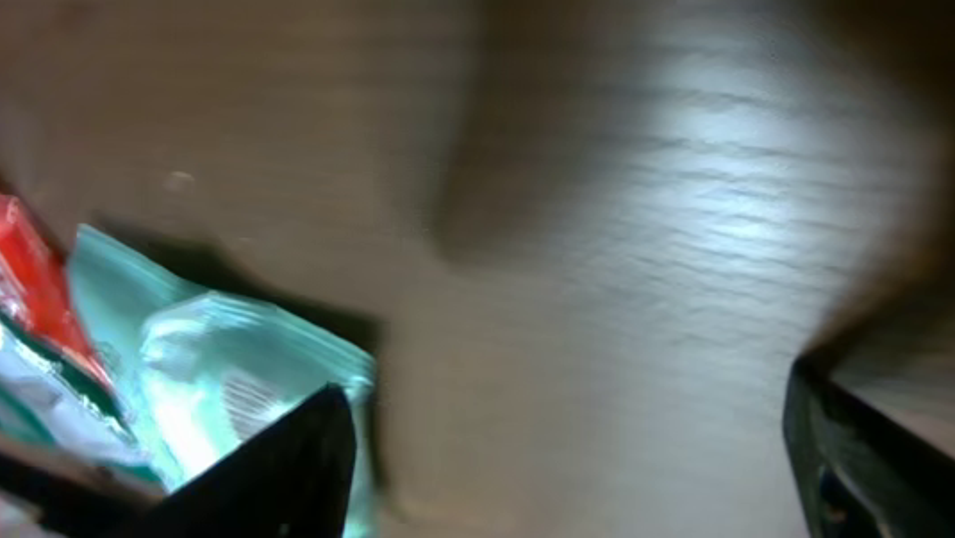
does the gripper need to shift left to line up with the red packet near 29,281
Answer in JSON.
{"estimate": true}
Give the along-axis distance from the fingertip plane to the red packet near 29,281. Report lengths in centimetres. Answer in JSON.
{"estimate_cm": 7.2}
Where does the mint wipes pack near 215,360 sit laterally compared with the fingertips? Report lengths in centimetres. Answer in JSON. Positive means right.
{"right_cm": -8.0}
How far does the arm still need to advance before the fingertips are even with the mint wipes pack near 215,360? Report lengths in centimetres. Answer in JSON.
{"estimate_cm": 3.5}
